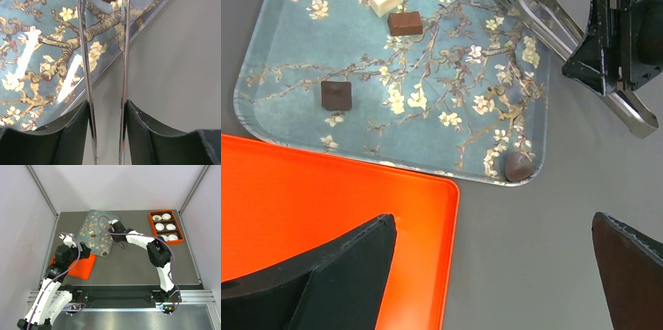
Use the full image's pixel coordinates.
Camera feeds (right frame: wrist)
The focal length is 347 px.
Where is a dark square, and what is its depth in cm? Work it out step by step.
Location: (336, 94)
Edge pixels: (336, 82), (336, 111)
Apparent size = 111 − 82 = 29 px
Real size ≈ 2.8 cm
Depth = focal length × real size / apparent size = 347 × 2.8 / 29 = 33.5 cm
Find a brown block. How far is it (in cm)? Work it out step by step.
Location: (405, 24)
Edge pixels: (388, 25), (421, 23)
Apparent size = √((421 − 388)² + (25 − 23)²) = 33 px
Real size ≈ 3.6 cm
Depth = focal length × real size / apparent size = 347 × 3.6 / 33 = 37.9 cm
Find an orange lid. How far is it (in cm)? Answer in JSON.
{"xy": [318, 212], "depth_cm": 31.5}
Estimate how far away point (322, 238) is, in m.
0.31
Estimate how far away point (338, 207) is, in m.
0.32
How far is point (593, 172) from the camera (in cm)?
42.6
